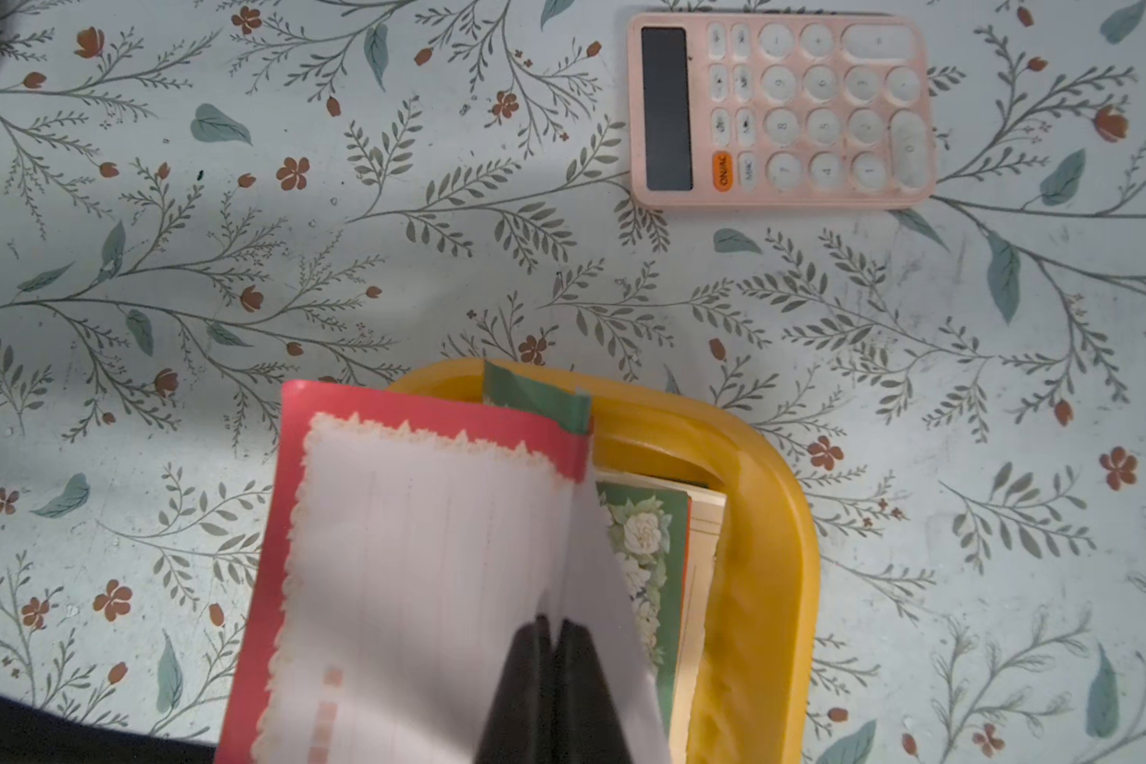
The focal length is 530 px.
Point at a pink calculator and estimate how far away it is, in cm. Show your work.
Location: (777, 106)
Edges: (630, 110), (928, 111)
Size in the image = √((928 − 630)² + (111 − 110)²) = 298 px
True size ≈ 14.1 cm
Depth = focal length × true size ÷ size in the image = 530 × 14.1 ÷ 298 = 25.1 cm
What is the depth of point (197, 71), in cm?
26.5
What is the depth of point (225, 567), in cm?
23.7
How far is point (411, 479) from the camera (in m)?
0.108
